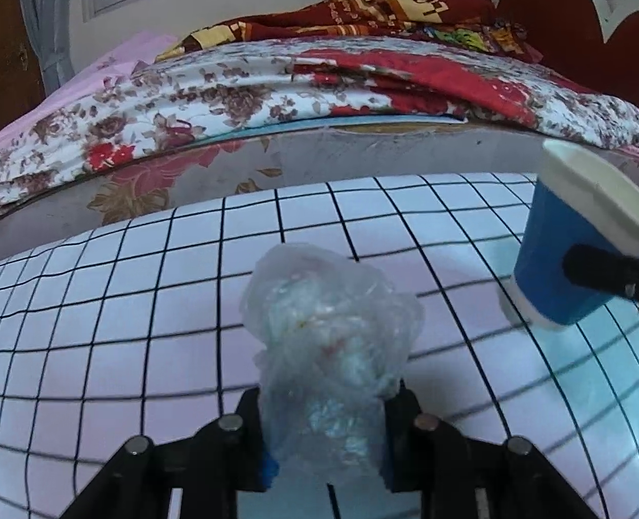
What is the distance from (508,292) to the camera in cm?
18.1

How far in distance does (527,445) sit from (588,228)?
0.297 ft

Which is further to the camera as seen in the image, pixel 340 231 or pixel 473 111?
pixel 473 111

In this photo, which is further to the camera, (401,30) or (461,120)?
(401,30)

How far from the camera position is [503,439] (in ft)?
0.378

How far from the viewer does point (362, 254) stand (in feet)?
0.683

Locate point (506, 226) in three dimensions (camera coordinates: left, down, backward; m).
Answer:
(-0.156, -0.031, -0.229)

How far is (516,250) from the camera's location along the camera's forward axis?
0.686 feet

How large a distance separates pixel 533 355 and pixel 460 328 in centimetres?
5.0

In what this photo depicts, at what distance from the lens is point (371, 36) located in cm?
73.2

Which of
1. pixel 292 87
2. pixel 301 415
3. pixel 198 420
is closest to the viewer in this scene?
pixel 301 415

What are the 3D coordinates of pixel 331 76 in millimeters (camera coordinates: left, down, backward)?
(-11, -185, -278)

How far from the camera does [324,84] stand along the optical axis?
0.285 m

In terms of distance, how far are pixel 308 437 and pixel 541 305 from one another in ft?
0.434

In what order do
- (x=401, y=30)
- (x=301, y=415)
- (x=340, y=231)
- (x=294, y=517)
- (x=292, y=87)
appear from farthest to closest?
(x=401, y=30) → (x=292, y=87) → (x=340, y=231) → (x=294, y=517) → (x=301, y=415)

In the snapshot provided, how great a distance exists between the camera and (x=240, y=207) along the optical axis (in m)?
0.251

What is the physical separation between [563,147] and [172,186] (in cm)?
33.2

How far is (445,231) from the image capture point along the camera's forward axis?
8.86 inches

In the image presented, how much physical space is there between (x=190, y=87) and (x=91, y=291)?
214 millimetres

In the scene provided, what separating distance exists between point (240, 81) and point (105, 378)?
0.279 metres

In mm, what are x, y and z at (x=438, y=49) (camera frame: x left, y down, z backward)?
(-280, -518, -599)

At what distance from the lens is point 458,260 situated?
0.663 ft

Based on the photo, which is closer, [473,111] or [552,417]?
[552,417]
